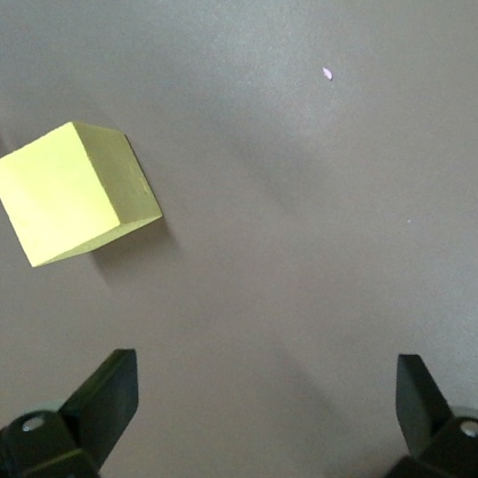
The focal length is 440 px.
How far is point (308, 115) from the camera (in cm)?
28.4
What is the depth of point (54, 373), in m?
0.316
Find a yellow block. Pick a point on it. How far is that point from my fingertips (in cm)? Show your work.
Where the fingertips would meet: at (267, 376), depth: about 16.4 cm
Yellow block: at (70, 191), depth: about 24.3 cm
Ahead = object depth - fingertip depth = 24.3 - 16.4 = 7.9 cm
Right of the fingertips: about -11.4 cm
Down from the fingertips: about -7.2 cm
Straight-line distance = sqrt(ahead^2 + right^2 + down^2) = sqrt(7.9^2 + (-11.4)^2 + (-7.2)^2) = 15.6 cm
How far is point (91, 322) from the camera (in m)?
0.310
